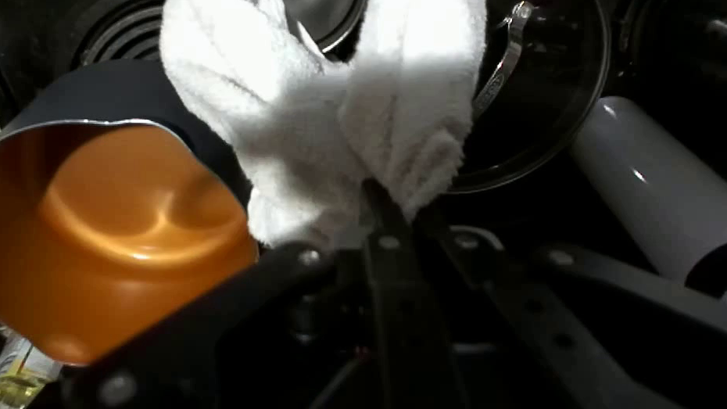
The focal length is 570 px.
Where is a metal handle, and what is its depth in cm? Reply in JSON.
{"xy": [514, 20], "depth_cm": 43.4}
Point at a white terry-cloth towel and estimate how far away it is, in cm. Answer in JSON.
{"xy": [327, 126], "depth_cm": 16.5}
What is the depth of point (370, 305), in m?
0.10
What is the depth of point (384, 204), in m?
0.15
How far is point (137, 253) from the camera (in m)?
0.56
